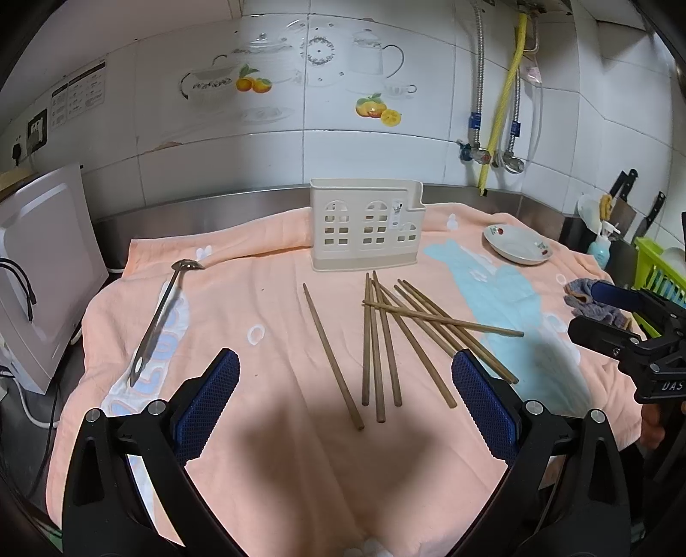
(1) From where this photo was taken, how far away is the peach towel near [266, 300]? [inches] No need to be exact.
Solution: 15 inches.
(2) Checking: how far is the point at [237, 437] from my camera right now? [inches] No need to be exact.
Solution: 8 inches.
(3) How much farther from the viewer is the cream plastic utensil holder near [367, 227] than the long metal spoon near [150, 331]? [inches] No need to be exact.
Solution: 5 inches.
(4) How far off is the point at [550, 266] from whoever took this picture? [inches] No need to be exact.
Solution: 19 inches.
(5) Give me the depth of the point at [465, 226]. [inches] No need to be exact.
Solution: 24 inches.
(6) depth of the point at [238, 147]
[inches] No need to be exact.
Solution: 16 inches.
